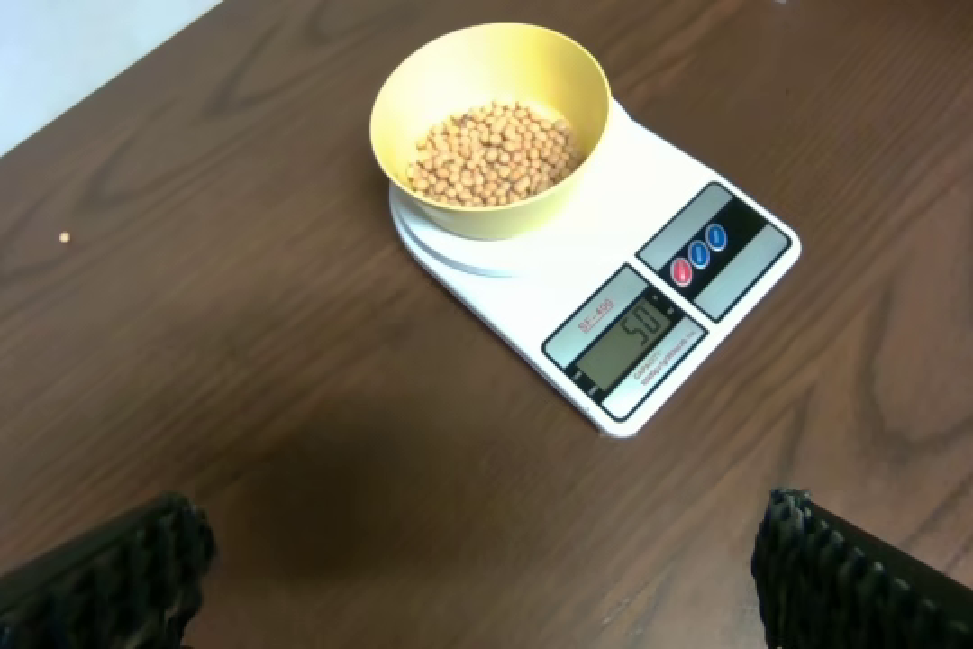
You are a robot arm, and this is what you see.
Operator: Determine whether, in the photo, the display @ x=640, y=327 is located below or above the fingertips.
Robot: above
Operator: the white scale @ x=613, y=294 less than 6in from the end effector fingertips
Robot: no
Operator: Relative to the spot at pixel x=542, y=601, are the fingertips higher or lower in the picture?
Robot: higher
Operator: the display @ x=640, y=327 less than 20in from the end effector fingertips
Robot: yes
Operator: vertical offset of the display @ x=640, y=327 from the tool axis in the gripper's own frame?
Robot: 2.3in down
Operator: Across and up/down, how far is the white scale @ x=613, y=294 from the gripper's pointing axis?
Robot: 2.6in to the right, 1.8in down
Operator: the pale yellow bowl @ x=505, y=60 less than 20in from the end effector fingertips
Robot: yes
